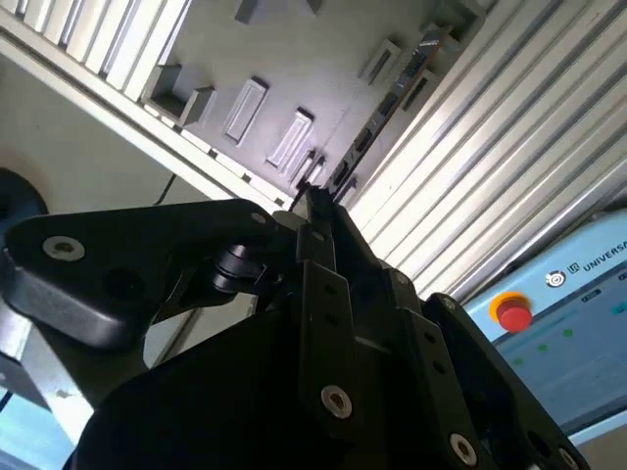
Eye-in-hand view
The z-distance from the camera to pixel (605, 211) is 33.8 cm.
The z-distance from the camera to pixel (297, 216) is 13.6 cm.
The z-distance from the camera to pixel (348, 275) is 12.8 cm.
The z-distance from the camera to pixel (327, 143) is 34.6 cm.
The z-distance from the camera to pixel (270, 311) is 8.6 cm.
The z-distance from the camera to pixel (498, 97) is 32.6 cm.
